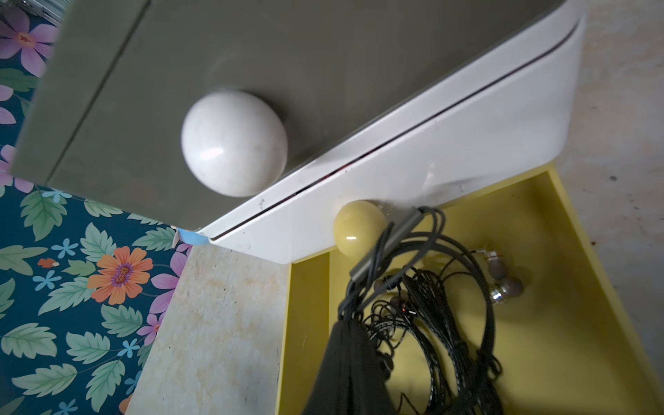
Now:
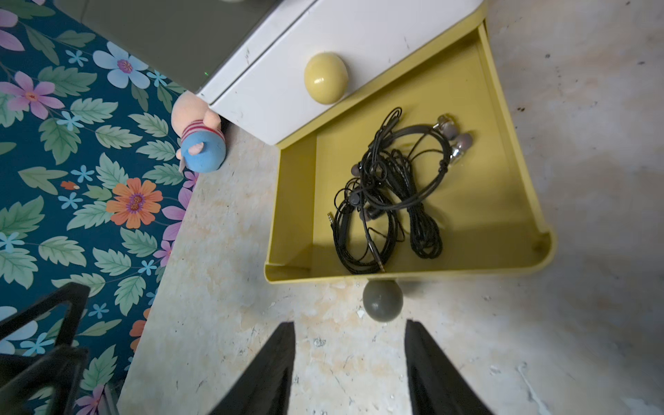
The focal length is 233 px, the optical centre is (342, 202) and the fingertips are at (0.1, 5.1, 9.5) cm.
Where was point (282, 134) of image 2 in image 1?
[295, 256]
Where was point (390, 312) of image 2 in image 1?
out of view
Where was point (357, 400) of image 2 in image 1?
out of view
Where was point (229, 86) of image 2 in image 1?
[235, 226]
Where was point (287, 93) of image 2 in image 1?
[306, 229]
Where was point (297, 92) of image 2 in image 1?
[319, 228]
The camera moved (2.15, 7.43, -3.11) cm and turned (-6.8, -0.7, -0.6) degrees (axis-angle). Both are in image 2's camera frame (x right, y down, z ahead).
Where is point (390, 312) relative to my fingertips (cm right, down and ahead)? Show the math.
Match in image 1: out of view, so can't triangulate
Depth by eye ≈ 15.5 cm
Right of the camera ≈ 3.2 cm
Down from the camera ≈ 6.9 cm
From the fingertips = (right, down, depth) - fingertips = (3.2, 6.9, 15.5) - (0.1, 5.1, 9.5) = (3.1, 1.8, 6.0) cm
Between the fingers? no
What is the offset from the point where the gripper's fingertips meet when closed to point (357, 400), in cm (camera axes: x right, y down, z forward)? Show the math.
Match in image 1: out of view, so can't triangulate
Depth by eye ≈ 18.4 cm
Right of the camera ≈ 1.1 cm
Down from the camera ≈ 14.7 cm
From the fingertips = (right, down, depth) - fingertips = (1.1, 14.7, 18.4) - (0.1, 5.1, 9.5) = (1.0, 9.6, 8.9) cm
Between the fingers? no
